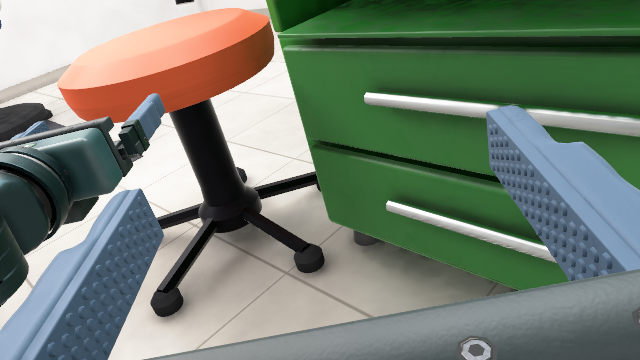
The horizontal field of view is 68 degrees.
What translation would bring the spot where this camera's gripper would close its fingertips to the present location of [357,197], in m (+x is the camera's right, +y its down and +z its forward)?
(0.074, 0.035, 0.755)

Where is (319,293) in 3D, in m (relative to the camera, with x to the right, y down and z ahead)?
(-0.001, 0.236, 0.980)

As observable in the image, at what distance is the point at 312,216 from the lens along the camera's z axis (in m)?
1.235

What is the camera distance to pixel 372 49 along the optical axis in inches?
27.53

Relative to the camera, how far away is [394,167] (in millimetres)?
794

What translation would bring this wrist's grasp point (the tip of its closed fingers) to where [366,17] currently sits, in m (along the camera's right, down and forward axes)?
(0.075, -0.253, 0.586)

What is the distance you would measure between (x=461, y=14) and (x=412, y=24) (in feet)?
0.209

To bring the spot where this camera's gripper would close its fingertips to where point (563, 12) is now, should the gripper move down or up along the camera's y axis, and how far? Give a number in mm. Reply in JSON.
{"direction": "up", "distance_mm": 185}

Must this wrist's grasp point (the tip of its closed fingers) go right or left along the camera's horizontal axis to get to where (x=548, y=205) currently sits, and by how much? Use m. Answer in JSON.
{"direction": "right", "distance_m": 0.054}

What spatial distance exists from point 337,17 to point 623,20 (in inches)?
17.40

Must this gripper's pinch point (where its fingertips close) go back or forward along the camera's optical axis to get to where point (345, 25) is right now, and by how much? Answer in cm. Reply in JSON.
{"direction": "forward", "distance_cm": 57.3}

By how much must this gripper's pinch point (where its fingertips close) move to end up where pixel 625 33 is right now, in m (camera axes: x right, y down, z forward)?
(0.288, -0.136, 0.289)

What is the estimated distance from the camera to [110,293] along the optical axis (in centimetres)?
12.4

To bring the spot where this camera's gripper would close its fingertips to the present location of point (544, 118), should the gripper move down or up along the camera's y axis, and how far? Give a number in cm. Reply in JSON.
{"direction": "up", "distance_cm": 6.8}

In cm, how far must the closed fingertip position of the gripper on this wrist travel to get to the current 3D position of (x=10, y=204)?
24.7

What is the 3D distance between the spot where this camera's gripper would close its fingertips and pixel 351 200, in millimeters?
778

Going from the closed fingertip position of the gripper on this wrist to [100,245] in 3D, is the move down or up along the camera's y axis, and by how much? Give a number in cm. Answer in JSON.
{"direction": "down", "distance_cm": 1.9}

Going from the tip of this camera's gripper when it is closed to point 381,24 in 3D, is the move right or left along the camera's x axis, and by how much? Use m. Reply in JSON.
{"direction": "right", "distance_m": 0.090}

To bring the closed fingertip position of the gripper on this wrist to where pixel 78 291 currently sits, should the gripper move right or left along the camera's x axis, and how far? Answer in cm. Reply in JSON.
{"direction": "left", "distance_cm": 5.5}

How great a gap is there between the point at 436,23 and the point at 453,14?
0.038m
